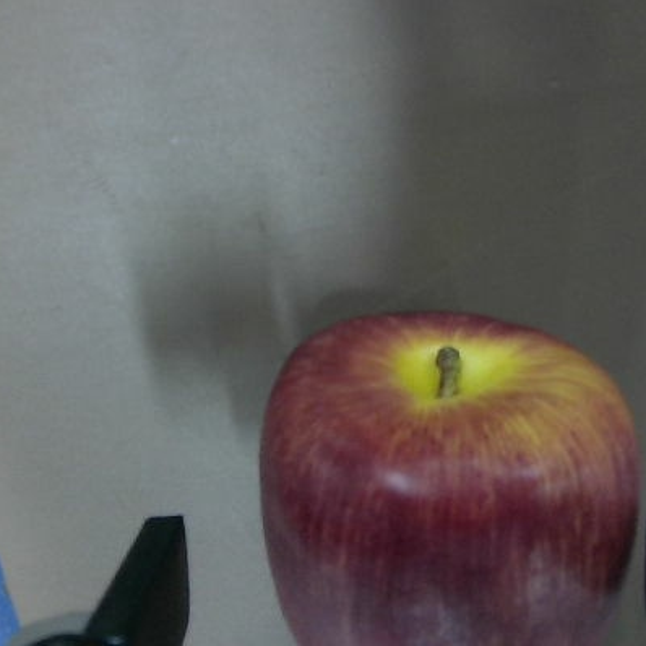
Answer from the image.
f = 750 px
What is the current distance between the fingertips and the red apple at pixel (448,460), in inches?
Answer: 1.8 inches.
